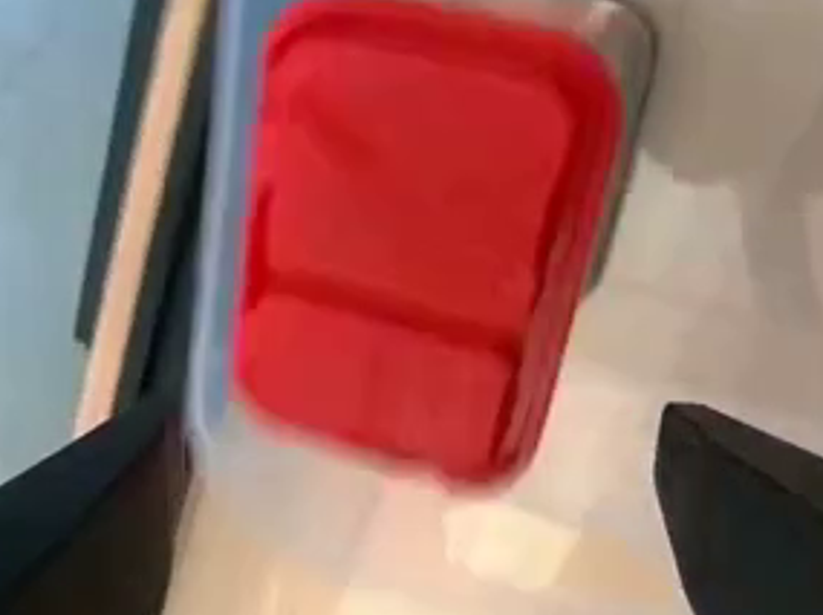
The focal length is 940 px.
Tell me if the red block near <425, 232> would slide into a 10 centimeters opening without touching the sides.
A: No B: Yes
B

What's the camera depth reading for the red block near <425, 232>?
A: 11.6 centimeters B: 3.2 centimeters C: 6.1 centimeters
A

